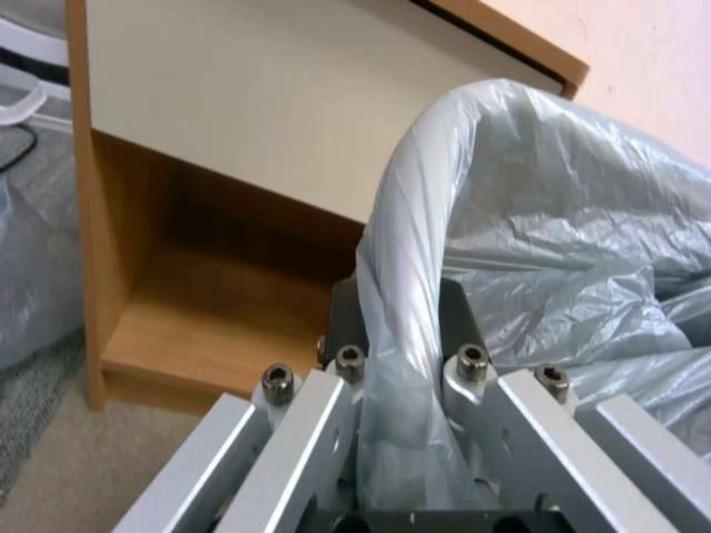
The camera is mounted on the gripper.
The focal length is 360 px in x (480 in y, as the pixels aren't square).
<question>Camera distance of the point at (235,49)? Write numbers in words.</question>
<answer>two hundred sixty-eight millimetres</answer>
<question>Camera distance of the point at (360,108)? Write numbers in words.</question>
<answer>two hundred ninety-five millimetres</answer>
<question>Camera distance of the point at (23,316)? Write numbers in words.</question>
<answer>three hundred seventy-nine millimetres</answer>
